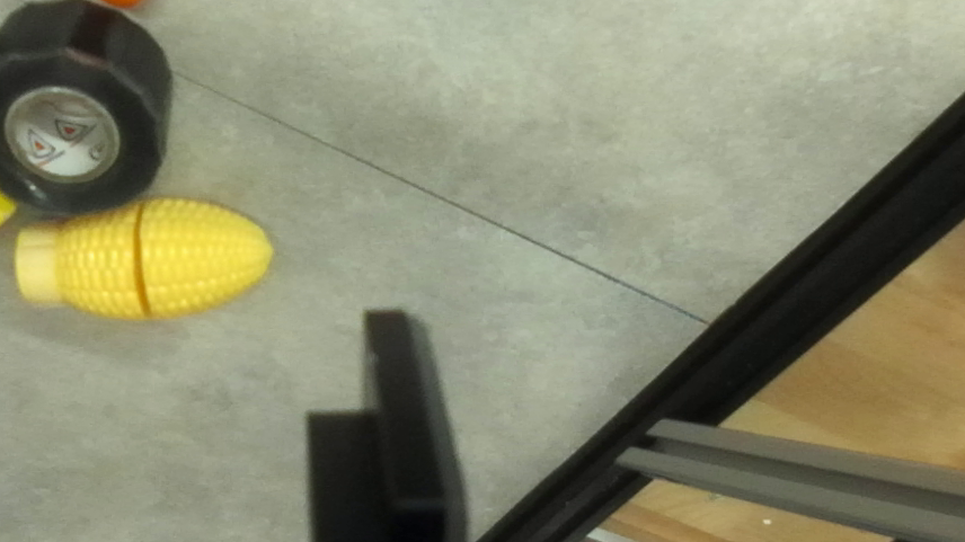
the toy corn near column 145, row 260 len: 80 mm
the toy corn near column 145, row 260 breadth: 35 mm
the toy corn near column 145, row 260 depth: 362 mm
